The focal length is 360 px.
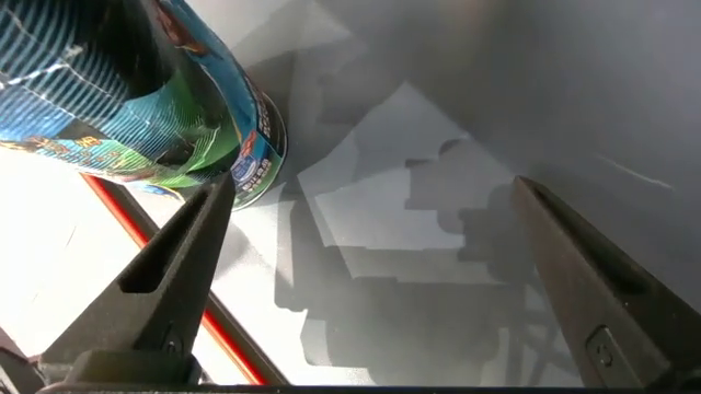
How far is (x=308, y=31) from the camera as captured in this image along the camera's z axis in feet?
0.659

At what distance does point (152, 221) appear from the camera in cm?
18.2

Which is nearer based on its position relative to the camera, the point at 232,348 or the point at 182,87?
the point at 182,87

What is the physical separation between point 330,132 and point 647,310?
0.146 metres

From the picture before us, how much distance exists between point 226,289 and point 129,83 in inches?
4.75

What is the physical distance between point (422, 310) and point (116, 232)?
159 mm

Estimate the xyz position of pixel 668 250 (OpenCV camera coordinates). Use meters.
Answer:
(0.146, 0.024, 0.162)

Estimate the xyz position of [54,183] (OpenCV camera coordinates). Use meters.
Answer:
(-0.158, -0.007, 0.191)

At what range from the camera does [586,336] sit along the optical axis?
85 mm

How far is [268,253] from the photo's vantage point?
178 millimetres

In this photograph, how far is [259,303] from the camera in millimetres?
173

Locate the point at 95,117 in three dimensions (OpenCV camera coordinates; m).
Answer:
(-0.055, -0.017, 0.077)

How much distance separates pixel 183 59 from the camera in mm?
92

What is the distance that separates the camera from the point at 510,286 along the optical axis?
6.43 inches

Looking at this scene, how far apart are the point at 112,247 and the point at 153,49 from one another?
14.1 centimetres

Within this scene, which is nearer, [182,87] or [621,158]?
[182,87]

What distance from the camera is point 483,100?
0.596 feet

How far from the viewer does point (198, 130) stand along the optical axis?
0.105m

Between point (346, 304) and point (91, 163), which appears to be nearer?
point (91, 163)

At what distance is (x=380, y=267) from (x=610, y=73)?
15.3 cm

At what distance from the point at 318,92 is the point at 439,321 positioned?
0.431ft
